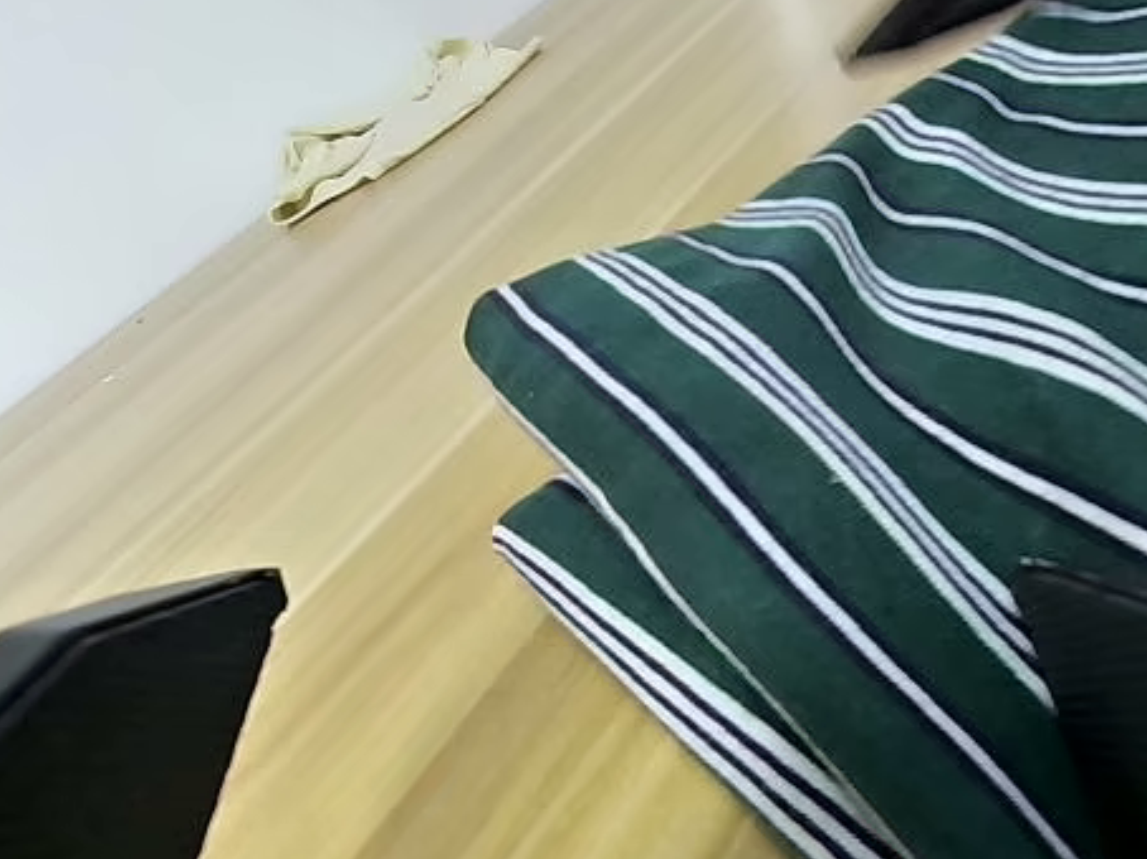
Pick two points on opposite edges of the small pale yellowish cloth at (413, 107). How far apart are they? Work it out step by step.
True span ≈ 19.9 cm
Endpoints: (275, 193), (516, 45)
Span in pixels = √((516 - 275)² + (193 - 45)²) = 283 px
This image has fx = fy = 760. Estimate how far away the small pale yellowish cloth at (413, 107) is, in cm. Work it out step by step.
Depth = focal length × true span / span in pixels = 760 × 19.9 / 283 = 53.4 cm
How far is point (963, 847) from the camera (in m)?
0.09
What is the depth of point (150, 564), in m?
0.26
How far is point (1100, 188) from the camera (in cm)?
16.0
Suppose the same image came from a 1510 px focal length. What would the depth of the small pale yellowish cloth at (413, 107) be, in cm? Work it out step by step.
Depth = focal length × true span / span in pixels = 1510 × 19.9 / 283 = 106.2 cm
